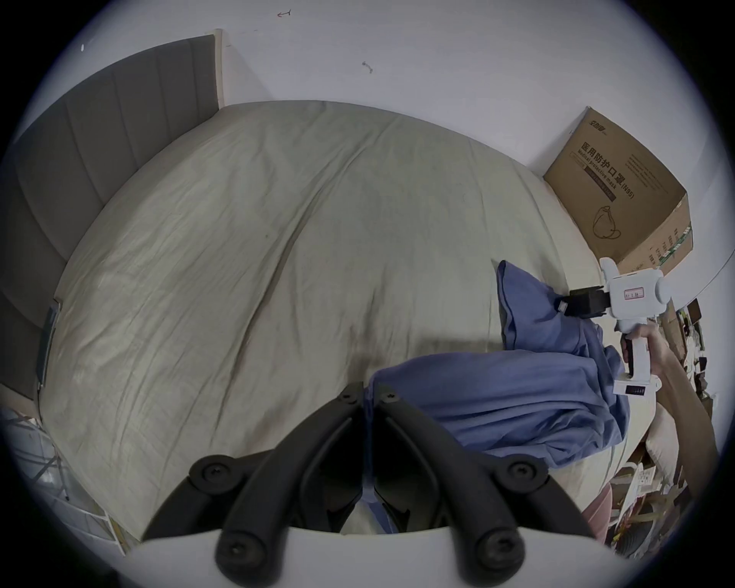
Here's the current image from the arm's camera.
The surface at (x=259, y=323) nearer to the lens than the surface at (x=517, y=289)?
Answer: yes
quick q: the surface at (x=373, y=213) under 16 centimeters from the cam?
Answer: no
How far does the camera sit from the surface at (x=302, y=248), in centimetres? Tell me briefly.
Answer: Roughly 24 centimeters from the viewpoint.
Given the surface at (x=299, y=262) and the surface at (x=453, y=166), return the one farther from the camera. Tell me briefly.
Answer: The surface at (x=453, y=166) is more distant.
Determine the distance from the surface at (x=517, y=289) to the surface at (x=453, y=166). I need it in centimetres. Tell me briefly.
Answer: Approximately 35 centimeters.
